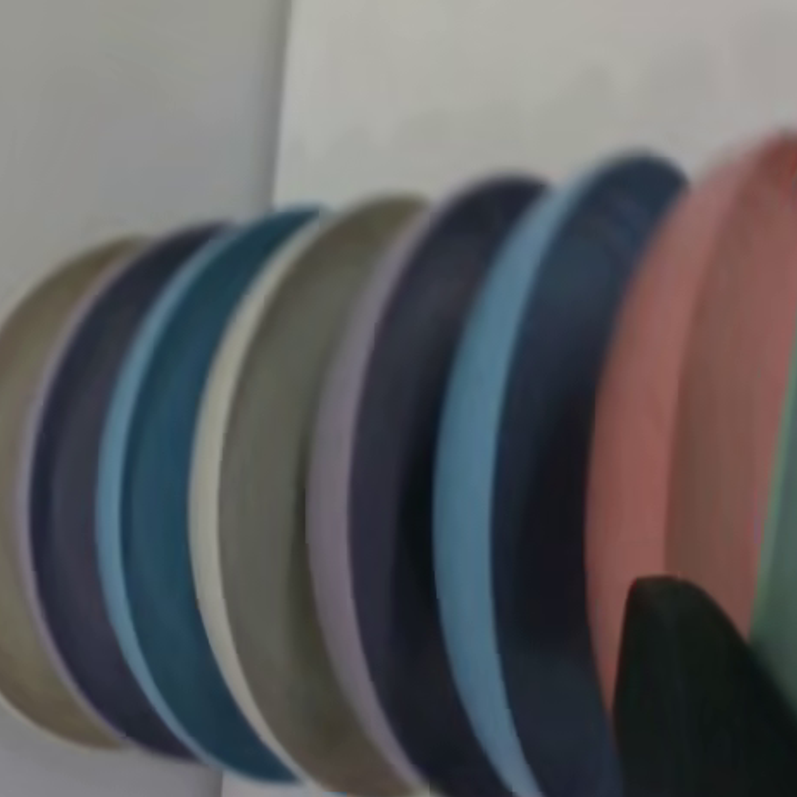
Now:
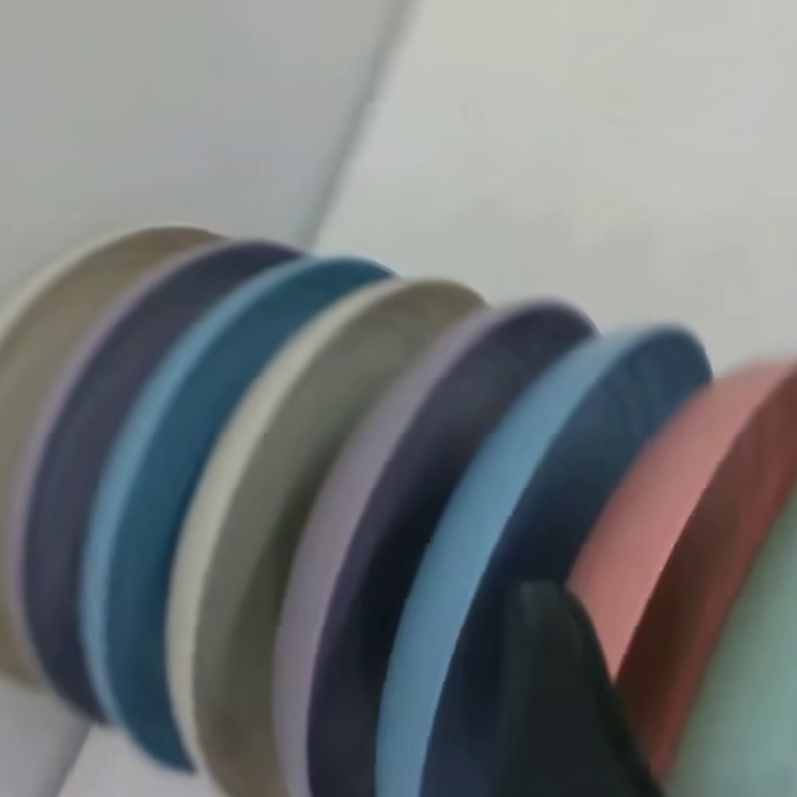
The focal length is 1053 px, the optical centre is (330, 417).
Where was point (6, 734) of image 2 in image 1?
[136, 780]
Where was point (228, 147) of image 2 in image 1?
[150, 140]
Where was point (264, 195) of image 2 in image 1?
[206, 176]
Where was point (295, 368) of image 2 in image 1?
[251, 323]
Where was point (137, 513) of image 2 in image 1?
[145, 521]
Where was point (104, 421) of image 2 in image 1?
[93, 444]
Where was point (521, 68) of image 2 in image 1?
out of view
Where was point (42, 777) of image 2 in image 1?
out of view
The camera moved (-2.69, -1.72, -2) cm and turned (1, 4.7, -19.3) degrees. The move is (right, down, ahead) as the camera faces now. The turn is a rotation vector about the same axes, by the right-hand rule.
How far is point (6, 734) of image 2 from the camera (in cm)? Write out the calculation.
In image 1: (136, 780)
Lens distortion: small
With the camera's turn undone = (136, 780) rotated by (-1, -4.7, 19.3) degrees = (-71, 707)
Parallax in x = -71 − 6 = -77 px
Pixels from centre = -71 − 330 = -401 px
Depth = (focal length × move right − pixels from centre × move ahead) / parallax = (1053 × (-2.69) − (-401) × (-2)) / (-77) = (-2832.57 − 802) / (-77) = -3634.57 / (-77) = 47.2 cm
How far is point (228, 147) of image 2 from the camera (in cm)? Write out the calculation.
In image 1: (150, 140)
Lens distortion: small
With the camera's turn undone = (150, 140) rotated by (-1, -4.7, 19.3) degrees = (163, 97)
Parallax in x = 163 − 228 = -65 px
Pixels from centre = 163 − 330 = -167 px
Depth = (focal length × move right − pixels from centre × move ahead) / parallax = (1053 × (-2.69) − (-167) × (-2)) / (-65) = (-2832.57 − 334) / (-65) = -3166.57 / (-65) = 48.7 cm
